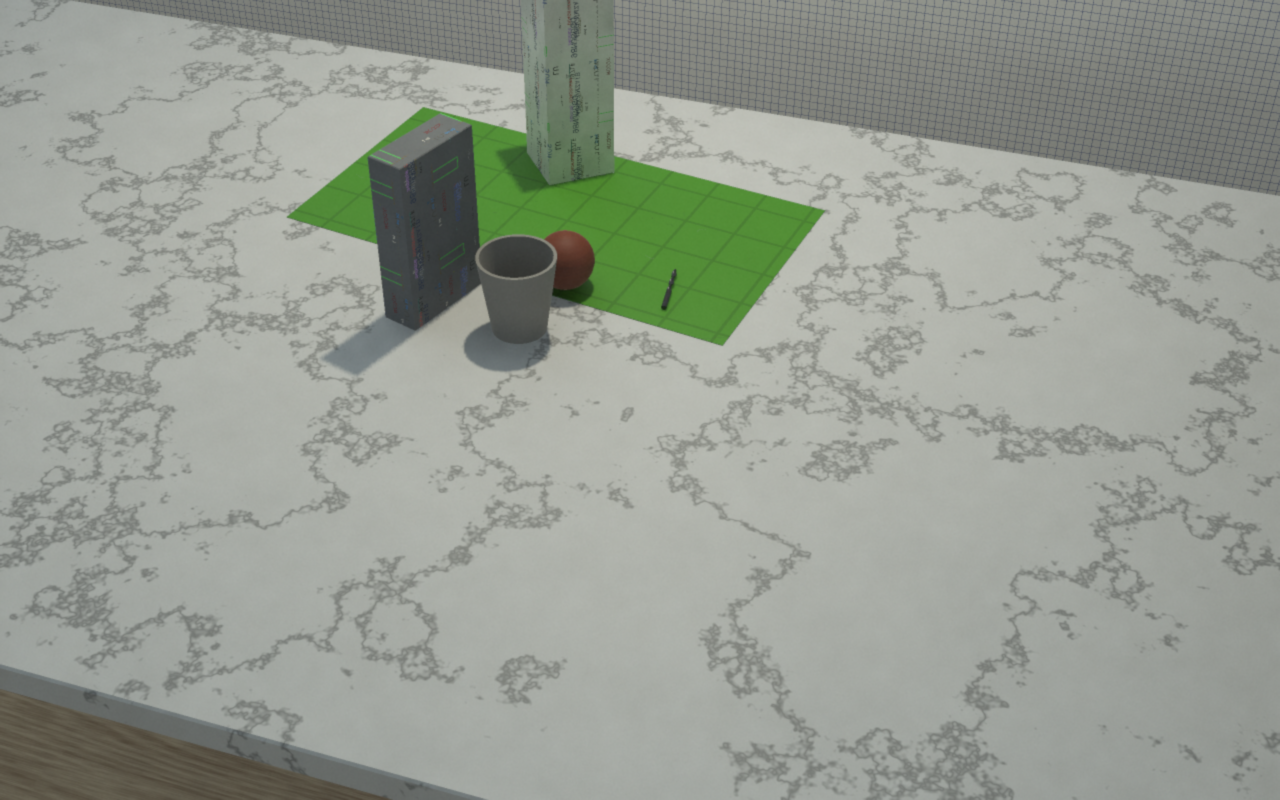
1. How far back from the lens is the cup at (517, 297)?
1.45 m.
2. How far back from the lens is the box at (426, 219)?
1.45 m.
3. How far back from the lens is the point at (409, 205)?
1.43 m.
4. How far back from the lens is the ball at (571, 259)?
1.52 m.
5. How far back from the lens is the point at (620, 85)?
2.08 m.
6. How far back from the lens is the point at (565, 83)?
1.64 m.
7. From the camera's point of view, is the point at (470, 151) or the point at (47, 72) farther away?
The point at (47, 72).
